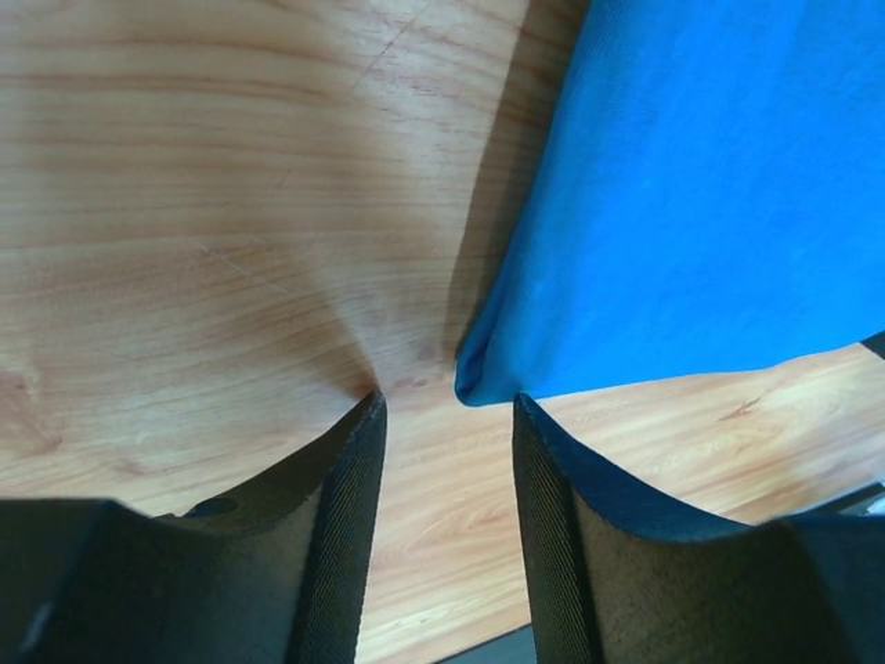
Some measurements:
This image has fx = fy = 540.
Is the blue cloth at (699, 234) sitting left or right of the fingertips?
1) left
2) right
2) right
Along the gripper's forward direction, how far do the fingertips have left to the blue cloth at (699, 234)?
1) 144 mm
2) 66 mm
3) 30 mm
3) 30 mm
